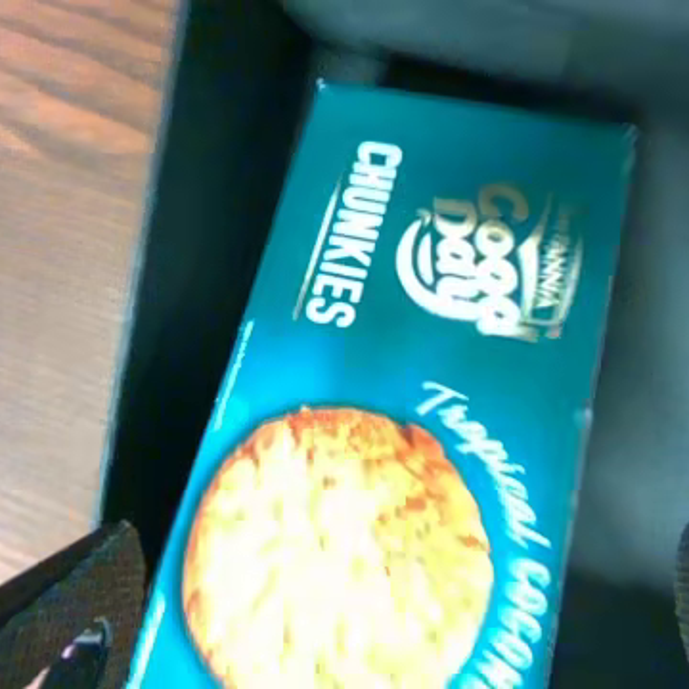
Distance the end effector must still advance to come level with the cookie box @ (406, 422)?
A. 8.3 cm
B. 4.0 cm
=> B. 4.0 cm
